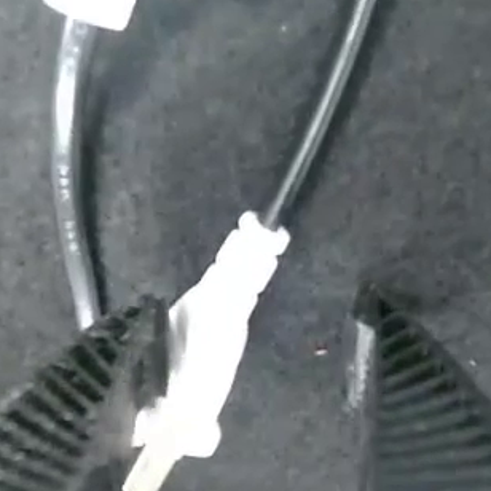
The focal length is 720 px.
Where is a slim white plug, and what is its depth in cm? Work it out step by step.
Location: (203, 357)
Opposite edges: (167, 345), (236, 369)
Size in the image = sqrt((236 - 167)^2 + (369 - 345)^2) = 73 px
True size: about 1.3 cm
Distance from the camera = focal length * true size / size in the image = 720 * 1.3 / 73 = 12.8 cm
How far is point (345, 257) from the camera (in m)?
0.12
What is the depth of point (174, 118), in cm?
11.7
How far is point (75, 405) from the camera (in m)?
0.10
